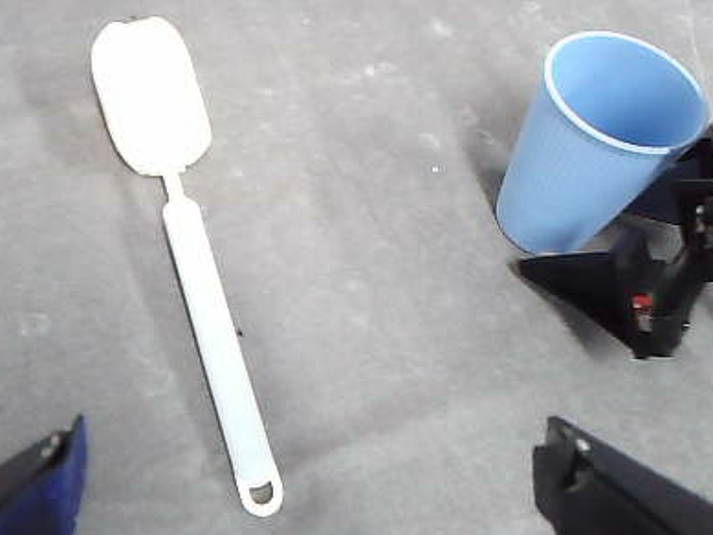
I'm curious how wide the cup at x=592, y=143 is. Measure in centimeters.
7.2 centimeters

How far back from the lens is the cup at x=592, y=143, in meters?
0.394 meters

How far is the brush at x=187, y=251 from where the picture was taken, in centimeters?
41.8 centimeters

